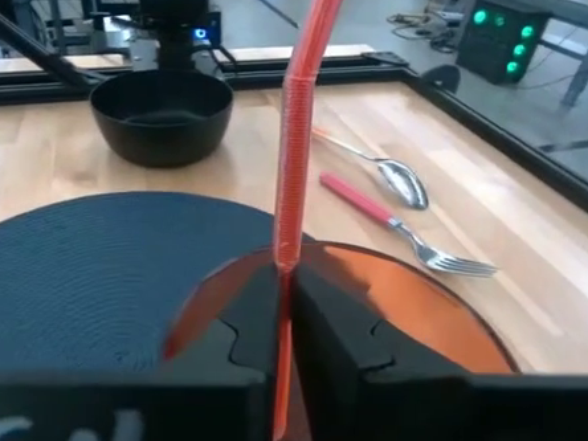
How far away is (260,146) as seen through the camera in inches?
21.51

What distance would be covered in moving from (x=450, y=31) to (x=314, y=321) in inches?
188.67

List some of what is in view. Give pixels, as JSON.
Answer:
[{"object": "long red straw", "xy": [297, 126]}]

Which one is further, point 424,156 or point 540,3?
point 540,3

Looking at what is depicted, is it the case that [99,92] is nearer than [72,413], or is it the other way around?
[72,413]

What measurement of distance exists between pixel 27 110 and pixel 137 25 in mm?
212

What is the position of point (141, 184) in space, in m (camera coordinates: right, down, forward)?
(-0.169, -0.040, 0.456)

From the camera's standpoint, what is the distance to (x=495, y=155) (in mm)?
578

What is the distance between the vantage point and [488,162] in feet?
1.837

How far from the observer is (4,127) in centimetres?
54.4

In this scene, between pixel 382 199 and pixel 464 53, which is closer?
pixel 382 199

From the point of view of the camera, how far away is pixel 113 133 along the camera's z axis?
0.441 m

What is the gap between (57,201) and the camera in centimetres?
42.6

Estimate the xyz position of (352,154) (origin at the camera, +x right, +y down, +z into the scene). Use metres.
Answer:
(0.072, -0.084, 0.549)

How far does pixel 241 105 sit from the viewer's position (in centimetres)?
64.8

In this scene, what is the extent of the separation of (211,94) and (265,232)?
24.2cm

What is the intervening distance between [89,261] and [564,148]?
3.205 m

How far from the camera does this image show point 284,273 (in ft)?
0.332
